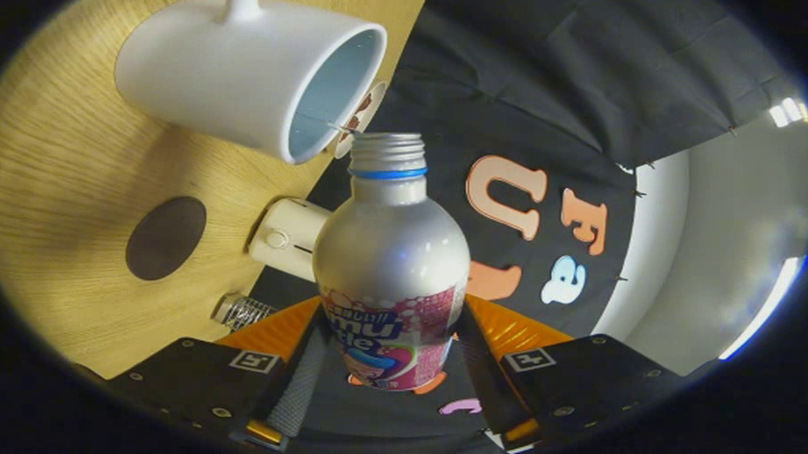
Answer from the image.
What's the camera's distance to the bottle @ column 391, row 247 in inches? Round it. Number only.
4
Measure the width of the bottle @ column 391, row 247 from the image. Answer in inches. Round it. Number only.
2
